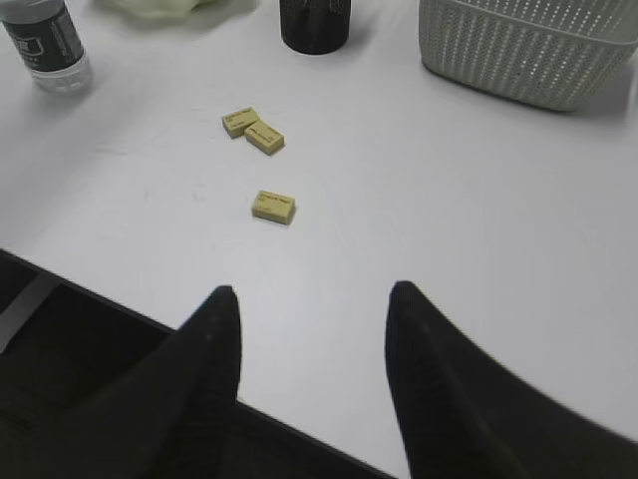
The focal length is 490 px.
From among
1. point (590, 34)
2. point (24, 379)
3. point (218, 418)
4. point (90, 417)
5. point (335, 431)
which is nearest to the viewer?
point (90, 417)

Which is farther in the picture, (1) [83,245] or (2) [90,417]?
(1) [83,245]

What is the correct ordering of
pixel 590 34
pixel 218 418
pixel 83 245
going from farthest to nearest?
1. pixel 590 34
2. pixel 83 245
3. pixel 218 418

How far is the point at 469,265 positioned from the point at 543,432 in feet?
1.034

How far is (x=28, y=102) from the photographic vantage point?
18.23 inches

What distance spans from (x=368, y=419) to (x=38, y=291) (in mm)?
954

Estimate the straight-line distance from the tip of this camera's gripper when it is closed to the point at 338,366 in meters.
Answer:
0.214

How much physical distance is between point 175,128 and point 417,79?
0.790 feet

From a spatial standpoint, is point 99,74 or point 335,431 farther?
point 99,74

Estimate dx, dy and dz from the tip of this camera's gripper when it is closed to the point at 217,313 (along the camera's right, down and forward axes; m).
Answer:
(-0.020, -0.007, -0.021)

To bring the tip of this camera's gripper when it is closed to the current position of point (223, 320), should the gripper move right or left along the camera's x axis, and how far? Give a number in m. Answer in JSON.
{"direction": "left", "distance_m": 0.018}

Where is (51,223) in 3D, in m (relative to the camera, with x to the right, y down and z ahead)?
(-0.211, 0.001, 0.386)

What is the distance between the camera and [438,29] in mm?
450

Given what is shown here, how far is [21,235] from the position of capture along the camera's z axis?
380 mm

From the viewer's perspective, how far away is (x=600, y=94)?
486mm

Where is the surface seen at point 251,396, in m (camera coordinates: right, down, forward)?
(-0.044, 0.111, 0.312)

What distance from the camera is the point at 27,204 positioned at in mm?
396

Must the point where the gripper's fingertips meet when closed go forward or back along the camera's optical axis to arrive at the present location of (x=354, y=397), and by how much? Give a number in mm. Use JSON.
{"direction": "forward", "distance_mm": 191}

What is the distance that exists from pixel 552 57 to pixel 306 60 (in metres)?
0.231

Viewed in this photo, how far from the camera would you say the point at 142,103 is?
1.526ft

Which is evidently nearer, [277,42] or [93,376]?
[277,42]

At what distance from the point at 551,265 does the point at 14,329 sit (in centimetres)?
105.6

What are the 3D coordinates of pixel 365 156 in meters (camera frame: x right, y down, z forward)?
(0.039, -0.057, 0.431)

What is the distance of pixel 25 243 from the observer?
37.5 cm

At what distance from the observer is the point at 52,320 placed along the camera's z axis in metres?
1.040

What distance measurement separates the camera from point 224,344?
10.0 centimetres

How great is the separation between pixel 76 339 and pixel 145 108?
745 mm
